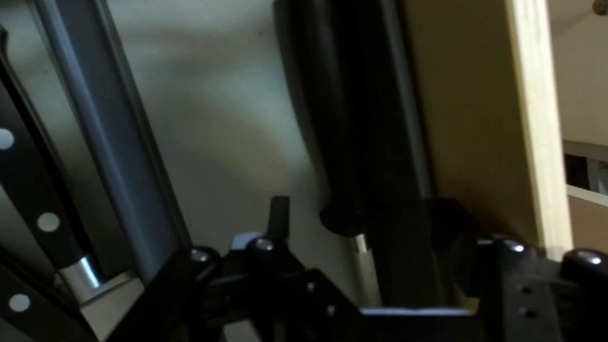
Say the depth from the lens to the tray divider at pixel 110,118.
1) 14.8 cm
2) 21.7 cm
1) 14.8 cm

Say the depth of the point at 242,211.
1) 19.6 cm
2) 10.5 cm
1) 19.6 cm

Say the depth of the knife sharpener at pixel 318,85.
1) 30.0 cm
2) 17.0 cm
2) 17.0 cm

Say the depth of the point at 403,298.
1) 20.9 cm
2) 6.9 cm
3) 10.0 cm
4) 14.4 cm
1) 20.9 cm

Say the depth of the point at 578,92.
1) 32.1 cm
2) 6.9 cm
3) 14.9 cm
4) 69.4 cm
4) 69.4 cm

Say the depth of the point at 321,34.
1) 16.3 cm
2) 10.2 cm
1) 16.3 cm

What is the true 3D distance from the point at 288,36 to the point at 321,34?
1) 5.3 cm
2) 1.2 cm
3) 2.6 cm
3) 2.6 cm

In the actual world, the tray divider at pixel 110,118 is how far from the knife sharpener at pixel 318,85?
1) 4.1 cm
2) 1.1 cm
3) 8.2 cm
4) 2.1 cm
3) 8.2 cm

